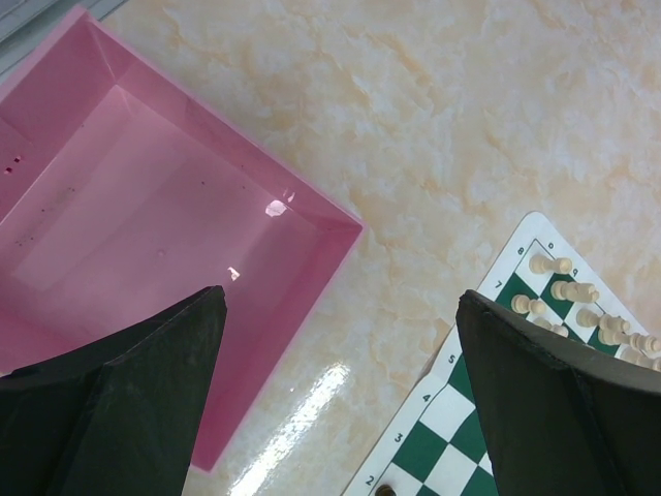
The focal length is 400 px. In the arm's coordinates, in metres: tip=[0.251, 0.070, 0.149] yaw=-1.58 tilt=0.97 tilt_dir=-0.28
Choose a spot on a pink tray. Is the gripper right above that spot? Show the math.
Pink tray: pixel (138, 202)
Going straight down, the gripper lands at: (268, 285)
Gap right in the picture ≈ -0.080 m
Gap up in the picture ≈ 0.052 m
Picture right, in the arm's axes = (cos(yaw), sin(yaw)) = (cos(-1.58), sin(-1.58)) = (-0.009, -1.000)
Picture up, in the arm's axes = (-sin(yaw), cos(yaw)) = (1.000, -0.009)
Move = gap right · picture right + gap up · picture up = -0.080 · (-0.009, -1.000) + 0.052 · (1.000, -0.009) = (0.053, 0.080) m
New position = tip + move = (0.251, 0.070) + (0.053, 0.080) = (0.304, 0.150) m
Length of the move = √(0.053² + 0.080²) = 0.096 m
Lined up (within 0.02 m)? 0.096 ≥ 0.02, so no
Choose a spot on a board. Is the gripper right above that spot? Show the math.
Board: pixel (430, 454)
Going straight down, the gripper lands at: (268, 285)
Gap right in the picture ≈ 0.131 m
Gap up in the picture ≈ -0.136 m
Picture right, in the arm's axes = (cos(yaw), sin(yaw)) = (cos(-1.58), sin(-1.58)) = (-0.009, -1.000)
Picture up, in the arm's axes = (-sin(yaw), cos(yaw)) = (1.000, -0.009)
Move = gap right · picture right + gap up · picture up = 0.131 · (-0.009, -1.000) + (-0.136) · (1.000, -0.009) = (-0.137, -0.130) m
New position = tip + move = (0.251, 0.070) + (-0.137, -0.130) = (0.114, -0.060) m
Length of the move = √((-0.137)² + (-0.130)²) = 0.189 m
Lined up (within 0.02 m)? 0.189 ≥ 0.02, so no
